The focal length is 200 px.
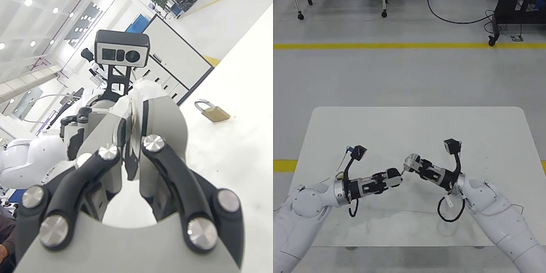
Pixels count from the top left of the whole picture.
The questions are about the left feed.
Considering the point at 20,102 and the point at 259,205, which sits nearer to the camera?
the point at 259,205

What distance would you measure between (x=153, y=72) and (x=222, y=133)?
220.7 centimetres

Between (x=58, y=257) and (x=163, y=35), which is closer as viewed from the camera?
(x=58, y=257)

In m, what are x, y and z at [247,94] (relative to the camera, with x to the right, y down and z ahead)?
(0.208, -0.078, 0.381)

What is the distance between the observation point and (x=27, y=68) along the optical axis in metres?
5.859

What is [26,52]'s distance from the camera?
5.522 m

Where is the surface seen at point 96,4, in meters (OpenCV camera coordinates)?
(-1.168, -3.986, 5.464)

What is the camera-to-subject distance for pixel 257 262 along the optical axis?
0.218 metres

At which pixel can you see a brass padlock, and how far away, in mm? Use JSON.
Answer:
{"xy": [212, 112], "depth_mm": 398}

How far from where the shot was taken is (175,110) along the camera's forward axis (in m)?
0.100

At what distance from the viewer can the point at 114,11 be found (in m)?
5.537

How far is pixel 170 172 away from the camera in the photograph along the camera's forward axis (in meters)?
0.081

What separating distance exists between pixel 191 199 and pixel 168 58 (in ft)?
8.287

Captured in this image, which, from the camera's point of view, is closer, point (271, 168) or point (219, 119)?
point (271, 168)

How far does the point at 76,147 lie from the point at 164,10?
6534 millimetres

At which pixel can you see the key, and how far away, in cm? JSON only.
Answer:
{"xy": [131, 131], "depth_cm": 11.9}

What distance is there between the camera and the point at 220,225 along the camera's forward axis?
73 mm

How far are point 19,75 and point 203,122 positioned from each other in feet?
22.395

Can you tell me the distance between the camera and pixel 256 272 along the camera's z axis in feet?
0.702
